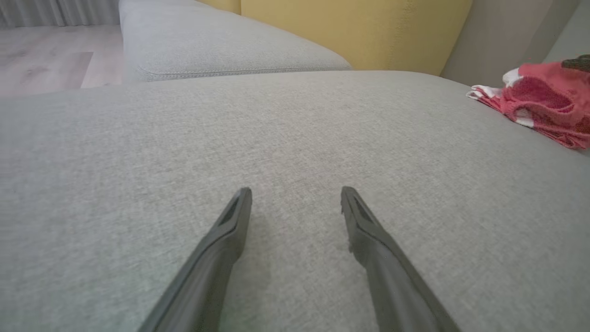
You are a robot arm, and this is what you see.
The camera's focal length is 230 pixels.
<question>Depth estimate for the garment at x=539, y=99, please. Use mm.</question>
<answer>265 millimetres</answer>
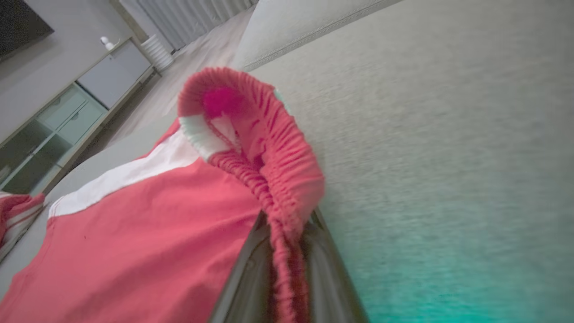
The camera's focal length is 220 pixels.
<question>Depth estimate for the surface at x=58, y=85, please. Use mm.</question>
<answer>1915 millimetres</answer>
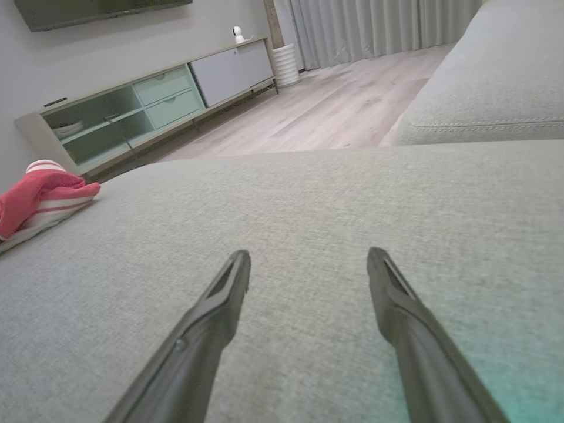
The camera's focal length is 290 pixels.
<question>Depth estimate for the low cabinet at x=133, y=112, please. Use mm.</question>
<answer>1910 millimetres</answer>
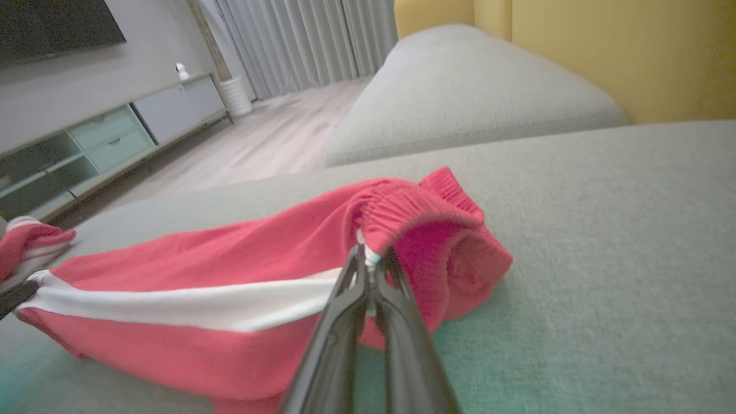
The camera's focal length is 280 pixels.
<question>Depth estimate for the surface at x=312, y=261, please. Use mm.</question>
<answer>163 millimetres</answer>
